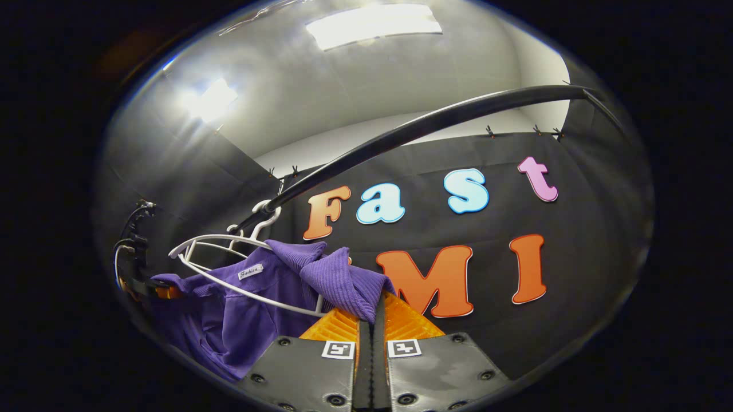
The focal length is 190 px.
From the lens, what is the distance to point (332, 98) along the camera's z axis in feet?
5.696

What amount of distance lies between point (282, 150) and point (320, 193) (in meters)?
1.897

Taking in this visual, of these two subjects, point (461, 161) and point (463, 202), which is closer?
point (463, 202)

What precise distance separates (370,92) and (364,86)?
0.119 m

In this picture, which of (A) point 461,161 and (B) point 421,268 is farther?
(A) point 461,161

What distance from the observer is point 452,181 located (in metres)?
0.772

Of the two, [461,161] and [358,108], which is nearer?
[461,161]

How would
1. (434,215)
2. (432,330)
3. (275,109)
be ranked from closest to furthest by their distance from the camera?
(432,330) → (434,215) → (275,109)

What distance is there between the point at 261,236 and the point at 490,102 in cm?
94.6

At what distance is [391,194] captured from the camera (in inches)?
33.74

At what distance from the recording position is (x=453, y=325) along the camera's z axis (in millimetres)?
468

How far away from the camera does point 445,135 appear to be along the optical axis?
1.612m

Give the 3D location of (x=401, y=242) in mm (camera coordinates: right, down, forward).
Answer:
(128, 147, 708)

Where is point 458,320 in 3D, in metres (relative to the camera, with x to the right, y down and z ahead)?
(0.312, 0.431, 0.473)

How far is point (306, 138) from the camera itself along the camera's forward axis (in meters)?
2.325

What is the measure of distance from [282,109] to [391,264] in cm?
231.1

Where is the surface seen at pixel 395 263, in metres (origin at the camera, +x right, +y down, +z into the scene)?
(0.104, 0.230, 0.667)

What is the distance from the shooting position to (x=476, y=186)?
710 millimetres

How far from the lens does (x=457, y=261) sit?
0.586 meters

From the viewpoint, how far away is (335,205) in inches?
37.69

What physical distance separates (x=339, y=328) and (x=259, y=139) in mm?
2920

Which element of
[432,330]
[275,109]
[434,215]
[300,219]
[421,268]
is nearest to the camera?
[432,330]

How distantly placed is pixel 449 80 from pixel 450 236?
6.593 feet
